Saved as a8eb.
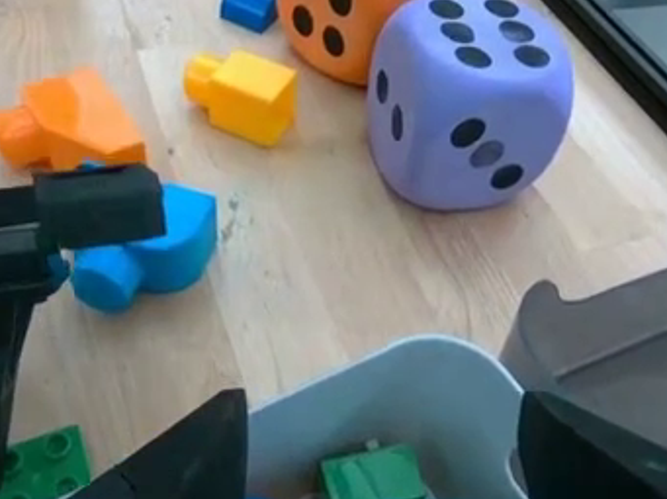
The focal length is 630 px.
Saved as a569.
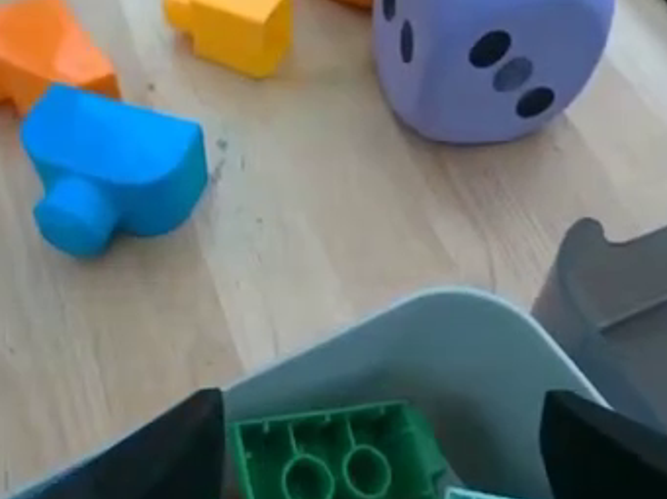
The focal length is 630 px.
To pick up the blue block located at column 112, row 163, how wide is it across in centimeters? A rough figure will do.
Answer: roughly 6 centimetres
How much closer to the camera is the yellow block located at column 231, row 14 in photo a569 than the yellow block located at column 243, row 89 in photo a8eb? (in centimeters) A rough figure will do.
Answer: 4 centimetres
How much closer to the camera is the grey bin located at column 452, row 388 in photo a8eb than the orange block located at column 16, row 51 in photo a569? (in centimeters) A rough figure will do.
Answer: 5 centimetres
